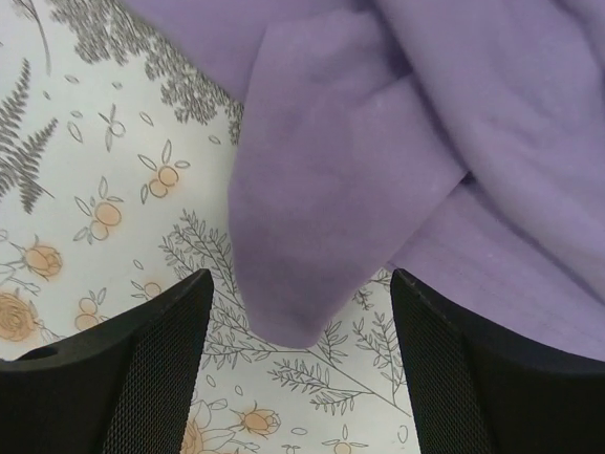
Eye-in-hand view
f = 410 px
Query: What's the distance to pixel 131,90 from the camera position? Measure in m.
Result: 0.186 metres
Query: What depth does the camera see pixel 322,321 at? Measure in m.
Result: 0.192 metres
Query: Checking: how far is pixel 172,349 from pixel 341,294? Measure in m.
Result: 0.094 metres
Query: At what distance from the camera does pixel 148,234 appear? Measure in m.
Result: 0.201 metres
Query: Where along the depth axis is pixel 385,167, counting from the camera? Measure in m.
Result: 0.167 metres
